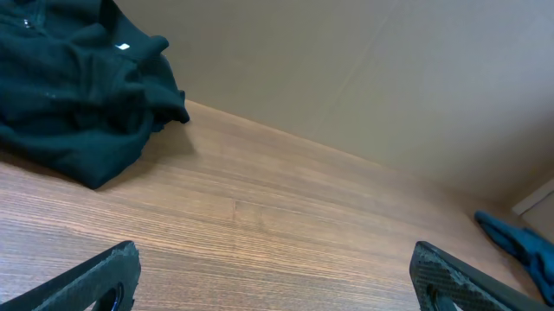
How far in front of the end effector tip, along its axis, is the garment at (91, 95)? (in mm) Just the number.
225

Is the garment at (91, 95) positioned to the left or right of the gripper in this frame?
left

